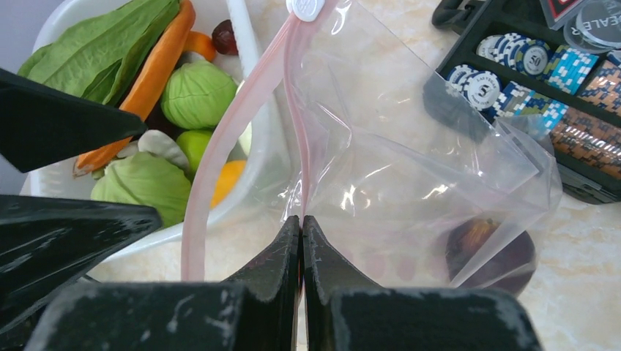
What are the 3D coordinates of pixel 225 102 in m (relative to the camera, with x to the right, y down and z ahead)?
(-0.109, -0.096, 0.406)

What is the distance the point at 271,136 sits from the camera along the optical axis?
277 mm

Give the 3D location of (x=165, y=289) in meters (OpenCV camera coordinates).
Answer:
(-0.015, 0.012, 0.033)

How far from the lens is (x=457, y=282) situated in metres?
0.326

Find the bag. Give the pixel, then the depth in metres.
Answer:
(410, 168), 0.374 metres

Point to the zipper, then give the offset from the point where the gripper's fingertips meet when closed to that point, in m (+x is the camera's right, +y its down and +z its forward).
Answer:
(220,161), offset (-0.050, -0.030, 0.040)

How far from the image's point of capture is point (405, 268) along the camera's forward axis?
1.169ft

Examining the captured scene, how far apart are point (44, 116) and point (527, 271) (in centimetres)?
39.8

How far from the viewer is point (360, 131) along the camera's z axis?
0.398 meters

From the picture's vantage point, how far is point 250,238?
42.0cm

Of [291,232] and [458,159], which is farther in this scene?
[458,159]

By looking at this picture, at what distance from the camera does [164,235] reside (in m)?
0.295

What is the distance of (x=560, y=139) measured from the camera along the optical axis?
0.283 meters

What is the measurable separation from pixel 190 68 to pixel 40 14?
0.416 metres

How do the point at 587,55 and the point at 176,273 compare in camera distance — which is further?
the point at 176,273

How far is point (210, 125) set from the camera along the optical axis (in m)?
0.415

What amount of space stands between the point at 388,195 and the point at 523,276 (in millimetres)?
154

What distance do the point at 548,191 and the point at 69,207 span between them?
378 mm

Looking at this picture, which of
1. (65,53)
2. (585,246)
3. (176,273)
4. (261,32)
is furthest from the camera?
(261,32)
